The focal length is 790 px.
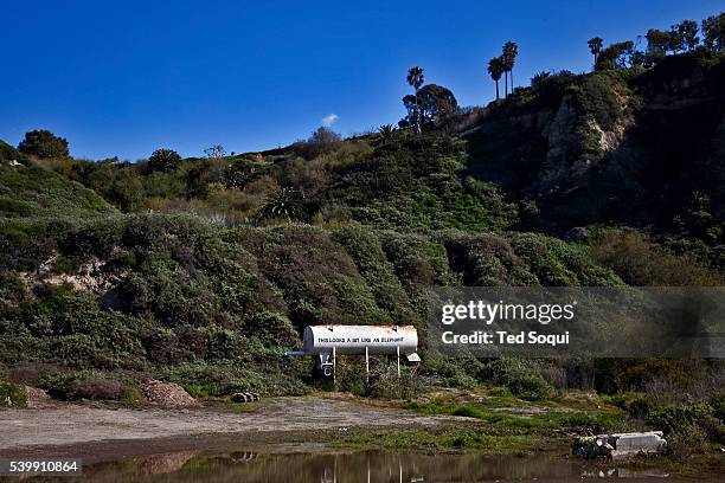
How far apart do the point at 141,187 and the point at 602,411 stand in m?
54.7

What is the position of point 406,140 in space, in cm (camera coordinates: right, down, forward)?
(410, -935, 7269)

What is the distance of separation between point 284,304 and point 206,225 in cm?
598

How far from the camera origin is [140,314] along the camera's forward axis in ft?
99.9

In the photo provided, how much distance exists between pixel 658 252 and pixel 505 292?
12.8 meters

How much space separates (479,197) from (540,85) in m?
18.2

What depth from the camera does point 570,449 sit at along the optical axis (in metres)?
15.7

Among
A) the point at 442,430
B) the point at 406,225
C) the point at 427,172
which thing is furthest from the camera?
the point at 427,172

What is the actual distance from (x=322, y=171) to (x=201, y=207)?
51.8ft

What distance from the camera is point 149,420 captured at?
19.7 metres

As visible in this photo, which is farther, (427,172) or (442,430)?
(427,172)

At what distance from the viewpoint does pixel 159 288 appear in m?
31.8

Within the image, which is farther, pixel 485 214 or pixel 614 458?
pixel 485 214

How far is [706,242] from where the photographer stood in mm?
49406

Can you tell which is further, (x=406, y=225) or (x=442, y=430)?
(x=406, y=225)

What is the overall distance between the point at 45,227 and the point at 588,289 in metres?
26.1

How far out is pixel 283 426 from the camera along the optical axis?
1950 cm

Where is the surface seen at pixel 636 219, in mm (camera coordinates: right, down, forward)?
(18839, -1505, 54062)

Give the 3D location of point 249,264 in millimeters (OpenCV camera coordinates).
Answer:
(-5099, 1041, 35469)

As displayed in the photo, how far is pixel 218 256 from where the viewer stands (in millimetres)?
35031

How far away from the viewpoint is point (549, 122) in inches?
2635

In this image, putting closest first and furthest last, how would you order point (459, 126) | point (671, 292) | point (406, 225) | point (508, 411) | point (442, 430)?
point (442, 430)
point (508, 411)
point (671, 292)
point (406, 225)
point (459, 126)

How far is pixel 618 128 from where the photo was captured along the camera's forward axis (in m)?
63.7
